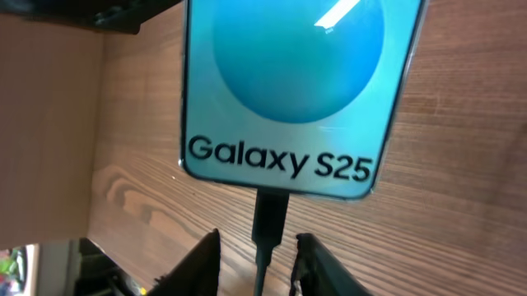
So if I just push forward from here, do I pass within 0.03 m of the phone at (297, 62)? Yes or no?
no
how far do the fingers have to go forward to get to the phone
0.009 m
